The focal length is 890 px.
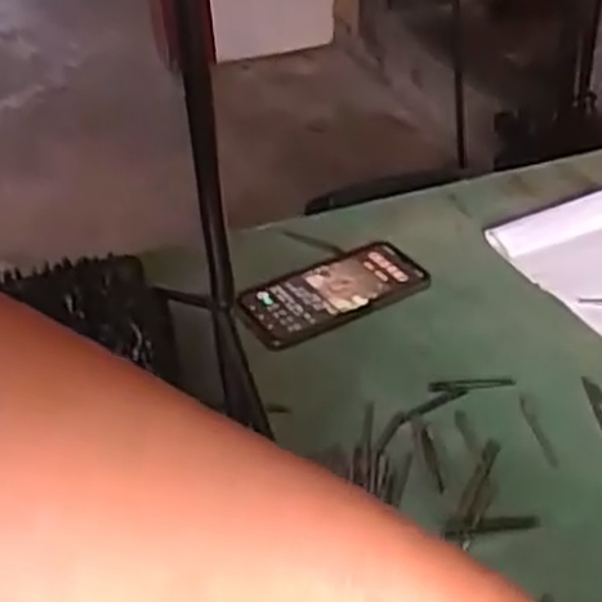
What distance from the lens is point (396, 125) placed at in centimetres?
252.6

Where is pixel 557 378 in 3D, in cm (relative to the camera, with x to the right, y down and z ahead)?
(19.5, 5.9, 67.0)

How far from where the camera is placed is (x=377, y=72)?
2.862 metres

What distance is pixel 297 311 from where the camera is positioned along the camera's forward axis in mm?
755

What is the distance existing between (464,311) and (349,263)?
11.9cm

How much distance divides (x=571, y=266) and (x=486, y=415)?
0.207m

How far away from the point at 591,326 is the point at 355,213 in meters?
0.267

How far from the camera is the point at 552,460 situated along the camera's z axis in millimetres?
613

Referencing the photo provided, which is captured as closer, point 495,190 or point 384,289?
point 384,289

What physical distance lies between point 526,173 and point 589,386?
323 millimetres

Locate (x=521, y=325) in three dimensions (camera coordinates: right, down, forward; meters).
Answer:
(0.180, 0.020, 0.723)

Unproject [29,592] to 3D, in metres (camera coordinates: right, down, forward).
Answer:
(-0.058, 0.062, 0.194)

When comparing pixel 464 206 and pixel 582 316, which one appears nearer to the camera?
pixel 582 316

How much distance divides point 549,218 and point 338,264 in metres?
0.209

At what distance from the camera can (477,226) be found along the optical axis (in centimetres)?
86.6

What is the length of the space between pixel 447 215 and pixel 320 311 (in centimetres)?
20.1

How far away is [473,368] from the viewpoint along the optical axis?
682mm

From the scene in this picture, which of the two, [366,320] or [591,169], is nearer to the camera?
[366,320]

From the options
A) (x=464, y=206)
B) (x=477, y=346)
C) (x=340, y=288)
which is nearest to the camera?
(x=477, y=346)

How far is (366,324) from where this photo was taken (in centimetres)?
73.7

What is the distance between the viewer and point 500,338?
70.5 centimetres

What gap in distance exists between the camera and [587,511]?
57.6cm

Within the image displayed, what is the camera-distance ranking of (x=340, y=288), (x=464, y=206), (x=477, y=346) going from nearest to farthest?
(x=477, y=346) → (x=340, y=288) → (x=464, y=206)
